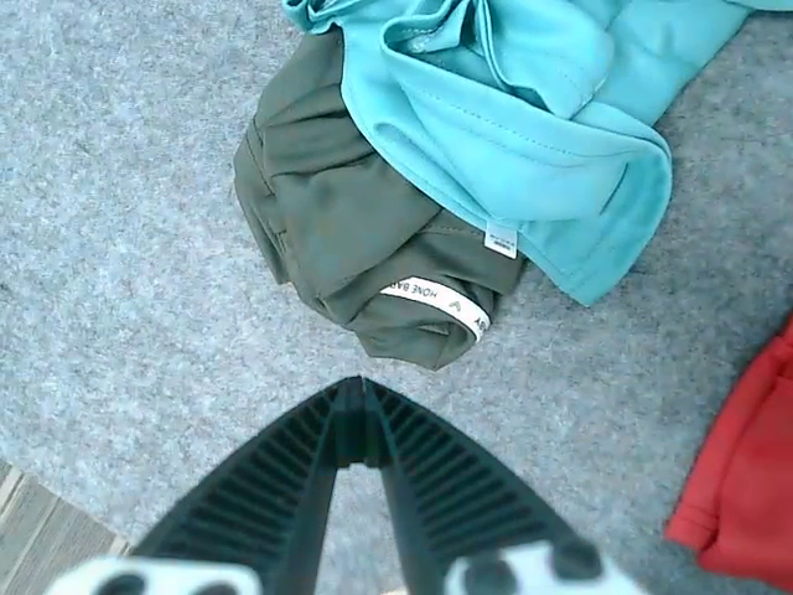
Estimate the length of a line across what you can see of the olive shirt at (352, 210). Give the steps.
Physical size: about 14.4 cm
Endpoints: (261, 97), (465, 350)
Apparent size = sqrt((465 - 261)^2 + (350 - 97)^2) = 325 px
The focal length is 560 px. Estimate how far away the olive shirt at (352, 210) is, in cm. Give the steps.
Distance = focal length * physical size / apparent size = 560 * 14.4 / 325 = 24.8 cm
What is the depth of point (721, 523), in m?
0.243
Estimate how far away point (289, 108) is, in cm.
22.8
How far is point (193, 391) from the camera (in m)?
0.280
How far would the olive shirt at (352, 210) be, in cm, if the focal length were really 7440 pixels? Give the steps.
Distance = focal length * physical size / apparent size = 7440 * 14.4 / 325 = 329.6 cm
